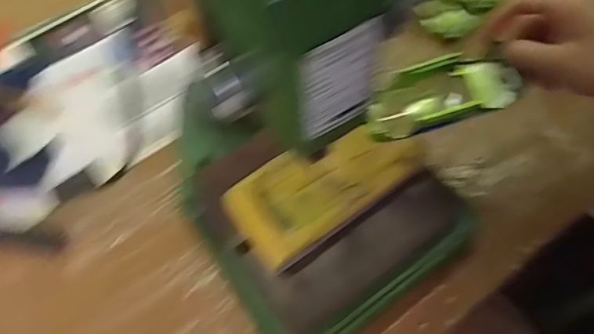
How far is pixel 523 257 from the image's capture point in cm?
41.8

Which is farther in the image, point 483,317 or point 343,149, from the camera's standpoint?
point 483,317

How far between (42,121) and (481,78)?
461 millimetres

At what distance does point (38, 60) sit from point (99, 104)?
12.4 centimetres

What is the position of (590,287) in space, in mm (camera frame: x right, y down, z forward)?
(606, 248, 939)

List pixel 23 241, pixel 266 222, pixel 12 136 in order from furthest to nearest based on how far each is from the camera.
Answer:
pixel 12 136, pixel 23 241, pixel 266 222

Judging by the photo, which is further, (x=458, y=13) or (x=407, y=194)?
(x=458, y=13)

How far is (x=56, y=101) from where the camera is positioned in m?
0.530

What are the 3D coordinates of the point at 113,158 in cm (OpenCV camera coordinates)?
(-20.0, -0.9, 49.5)

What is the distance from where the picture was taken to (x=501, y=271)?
0.411m

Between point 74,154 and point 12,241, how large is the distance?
0.108m

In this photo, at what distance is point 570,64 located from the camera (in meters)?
0.315

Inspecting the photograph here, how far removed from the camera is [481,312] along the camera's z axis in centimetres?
53.7

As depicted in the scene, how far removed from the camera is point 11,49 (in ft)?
1.914

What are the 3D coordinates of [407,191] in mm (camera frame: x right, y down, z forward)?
(96, 21, 393)

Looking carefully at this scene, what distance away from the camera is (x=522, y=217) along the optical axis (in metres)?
0.439

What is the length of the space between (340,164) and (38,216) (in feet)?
1.001

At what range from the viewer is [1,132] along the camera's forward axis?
506mm

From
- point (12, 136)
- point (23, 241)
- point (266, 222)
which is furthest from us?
point (12, 136)

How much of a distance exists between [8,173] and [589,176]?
0.591 meters

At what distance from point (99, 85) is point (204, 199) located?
0.760 ft

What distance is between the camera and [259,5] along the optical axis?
148 mm
